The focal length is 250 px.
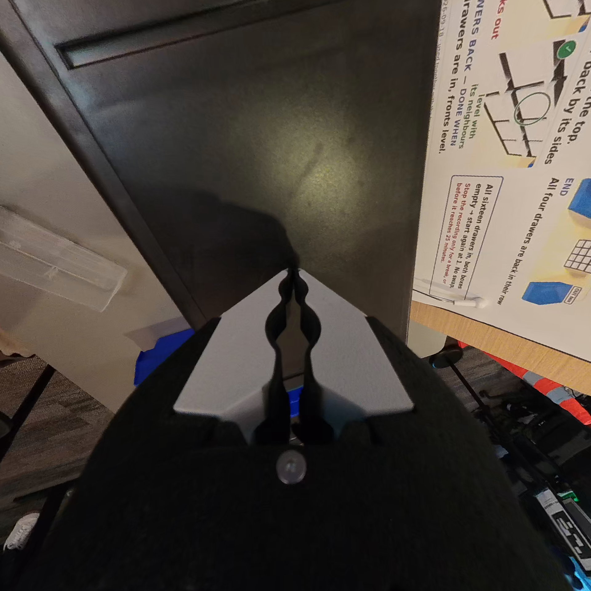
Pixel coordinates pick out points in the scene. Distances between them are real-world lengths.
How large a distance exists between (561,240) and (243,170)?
0.223m

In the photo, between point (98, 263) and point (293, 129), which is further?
point (98, 263)

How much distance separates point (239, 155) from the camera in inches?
4.36

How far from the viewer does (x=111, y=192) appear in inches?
4.24

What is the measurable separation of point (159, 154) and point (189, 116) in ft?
0.065

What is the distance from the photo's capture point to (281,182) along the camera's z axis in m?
0.121

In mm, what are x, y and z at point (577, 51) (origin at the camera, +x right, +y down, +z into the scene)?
(150, -129, 131)

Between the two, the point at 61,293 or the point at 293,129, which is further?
the point at 61,293

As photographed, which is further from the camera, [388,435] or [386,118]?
[386,118]

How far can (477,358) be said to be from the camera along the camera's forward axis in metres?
2.013

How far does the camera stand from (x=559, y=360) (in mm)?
221

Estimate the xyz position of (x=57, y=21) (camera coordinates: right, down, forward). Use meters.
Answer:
(-0.075, -0.087, 0.079)

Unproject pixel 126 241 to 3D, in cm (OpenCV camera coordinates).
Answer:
(-22.0, -7.1, 32.4)

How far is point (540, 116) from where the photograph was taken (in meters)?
0.152

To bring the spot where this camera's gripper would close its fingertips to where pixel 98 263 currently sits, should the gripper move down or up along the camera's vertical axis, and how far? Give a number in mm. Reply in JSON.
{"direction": "up", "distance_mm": 27}

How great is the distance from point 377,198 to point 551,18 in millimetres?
129

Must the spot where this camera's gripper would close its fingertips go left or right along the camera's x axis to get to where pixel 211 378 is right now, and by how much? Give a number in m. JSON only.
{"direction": "left", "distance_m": 0.024}

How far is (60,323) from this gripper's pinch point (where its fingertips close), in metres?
0.412

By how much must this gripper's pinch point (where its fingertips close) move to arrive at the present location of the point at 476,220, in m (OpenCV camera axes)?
(0.151, -0.047, 0.053)

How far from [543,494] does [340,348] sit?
1918 millimetres

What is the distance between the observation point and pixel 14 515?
5.973 feet

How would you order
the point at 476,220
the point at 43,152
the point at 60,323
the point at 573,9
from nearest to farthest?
1. the point at 573,9
2. the point at 476,220
3. the point at 43,152
4. the point at 60,323

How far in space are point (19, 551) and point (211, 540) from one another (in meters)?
3.053

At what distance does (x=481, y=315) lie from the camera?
0.250 meters

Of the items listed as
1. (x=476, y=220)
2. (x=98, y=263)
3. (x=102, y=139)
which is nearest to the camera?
(x=102, y=139)

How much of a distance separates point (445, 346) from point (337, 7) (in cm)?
208.3

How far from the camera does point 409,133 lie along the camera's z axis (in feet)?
0.404
